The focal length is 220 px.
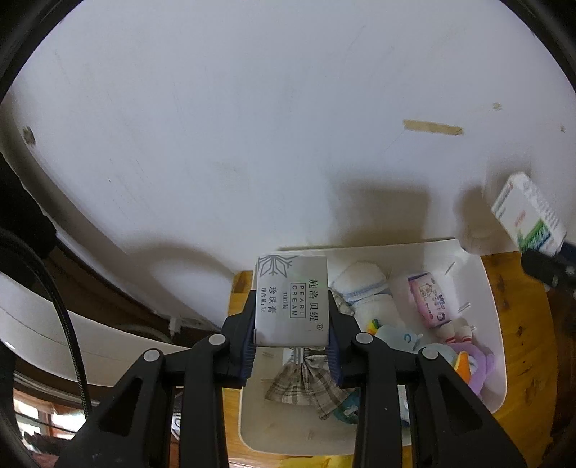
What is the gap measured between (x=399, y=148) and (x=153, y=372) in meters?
0.219

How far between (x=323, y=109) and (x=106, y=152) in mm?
235

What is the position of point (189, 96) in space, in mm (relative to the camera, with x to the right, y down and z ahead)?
(-78, -116, 137)

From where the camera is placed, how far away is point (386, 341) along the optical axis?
17.6 centimetres

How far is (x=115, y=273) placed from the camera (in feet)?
1.512

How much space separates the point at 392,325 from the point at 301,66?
0.239 meters

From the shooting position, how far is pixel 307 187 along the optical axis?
21.2 centimetres

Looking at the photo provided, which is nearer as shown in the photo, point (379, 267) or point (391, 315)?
point (391, 315)

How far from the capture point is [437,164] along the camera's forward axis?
0.548 feet

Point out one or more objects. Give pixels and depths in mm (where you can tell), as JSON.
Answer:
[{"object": "plaid bow", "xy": [306, 383], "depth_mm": 217}, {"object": "pink packet", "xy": [430, 299], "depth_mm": 243}, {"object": "silver pearl cream box", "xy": [292, 299], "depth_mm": 94}, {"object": "white bin", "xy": [495, 324]}, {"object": "white wall", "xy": [252, 126], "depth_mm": 162}, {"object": "white rolled cloth", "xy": [363, 288], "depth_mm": 237}]

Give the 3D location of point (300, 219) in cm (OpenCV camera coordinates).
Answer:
(1.5, -2.5, 24.8)

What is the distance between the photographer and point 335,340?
0.079 m

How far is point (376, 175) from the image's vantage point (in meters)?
0.190

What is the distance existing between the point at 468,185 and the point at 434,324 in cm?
17.4

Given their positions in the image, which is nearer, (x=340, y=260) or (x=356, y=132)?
(x=356, y=132)

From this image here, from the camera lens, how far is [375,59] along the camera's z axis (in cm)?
10.6

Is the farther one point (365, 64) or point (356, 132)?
point (356, 132)

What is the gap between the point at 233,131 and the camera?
0.166 m
